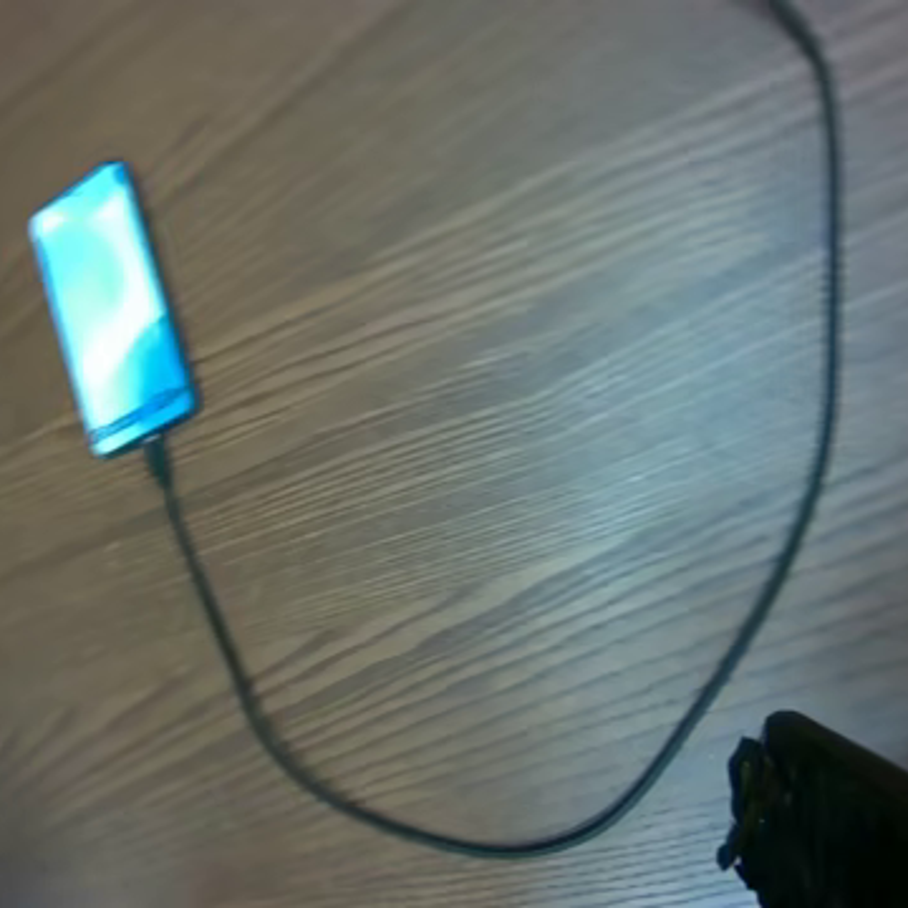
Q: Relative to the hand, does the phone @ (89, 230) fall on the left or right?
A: Left.
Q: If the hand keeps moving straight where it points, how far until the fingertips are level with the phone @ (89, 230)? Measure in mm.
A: 407 mm.
